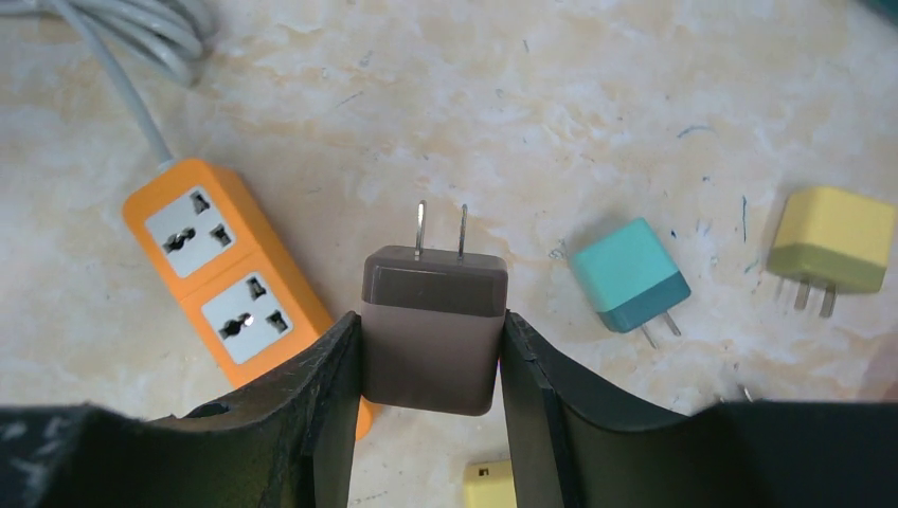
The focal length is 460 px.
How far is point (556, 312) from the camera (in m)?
0.24
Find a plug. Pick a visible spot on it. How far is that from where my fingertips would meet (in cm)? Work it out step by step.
Where the fingertips would meet: pixel (437, 320), depth: about 14.9 cm
Plug: pixel (625, 269), depth: about 21.9 cm
Forward = object depth - fingertip depth = 21.9 - 14.9 = 7.0 cm
Right of the fingertips: about 8.8 cm
Down from the fingertips: about -1.5 cm
Total distance = sqrt(forward^2 + right^2 + down^2) = sqrt(7.0^2 + 8.8^2 + (-1.5)^2) = 11.3 cm
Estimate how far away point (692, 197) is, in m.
0.25
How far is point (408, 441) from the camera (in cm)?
24.4
